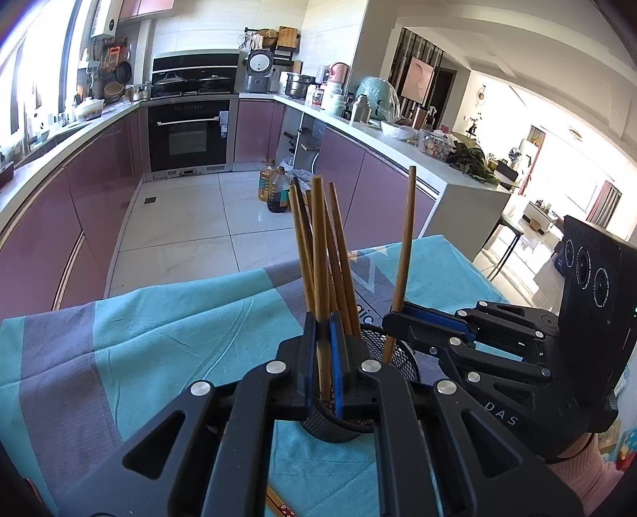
- camera to the point at <475, 207> distance pls
A rough figure will do.
- Depth: 0.8 m.
- What's the straight distance from the point at <139, 115> over to the point at <147, 223>? A rough figure will do.
- Just about 1.0 m.
- Looking at this photo, what's the depth of the point at <311, 67>? A rough figure will do.
- Roughly 1.8 m from the viewpoint.
- Tell me how far into the scene the point at <139, 115> sits, measured from the camera. A rough figure will do.
- I'd estimate 1.4 m.
